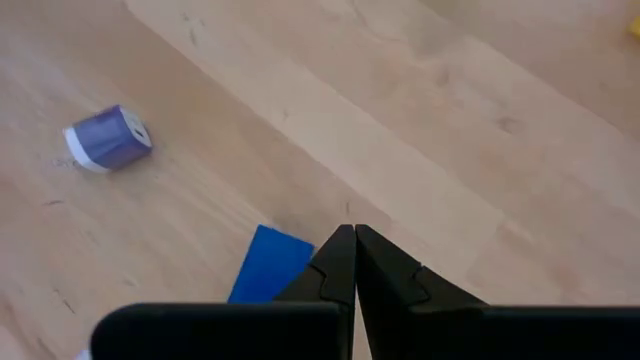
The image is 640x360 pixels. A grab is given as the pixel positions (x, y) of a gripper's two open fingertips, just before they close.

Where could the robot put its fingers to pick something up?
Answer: [[97, 110], [145, 187]]

